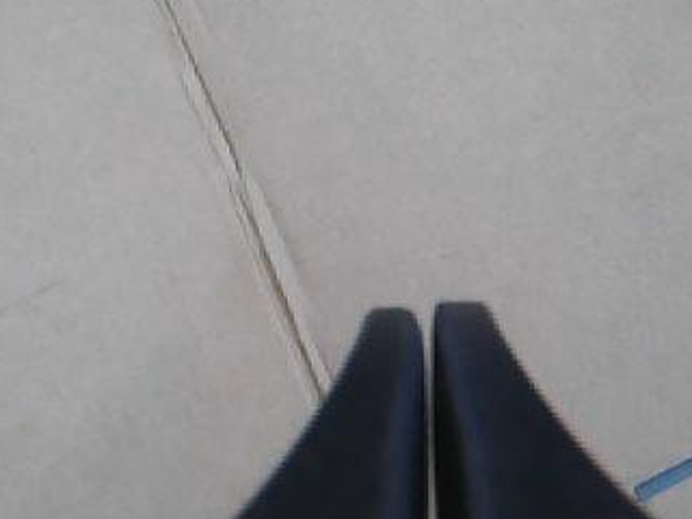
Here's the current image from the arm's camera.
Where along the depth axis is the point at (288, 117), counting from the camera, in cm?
That's 29.6cm.
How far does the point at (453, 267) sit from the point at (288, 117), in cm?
That's roughly 6.3cm.
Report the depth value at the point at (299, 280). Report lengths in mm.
I'd estimate 282mm.
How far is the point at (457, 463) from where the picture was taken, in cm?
Its depth is about 8.9cm.
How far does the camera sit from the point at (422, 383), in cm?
10.0cm from the camera.
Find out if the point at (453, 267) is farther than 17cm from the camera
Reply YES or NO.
YES
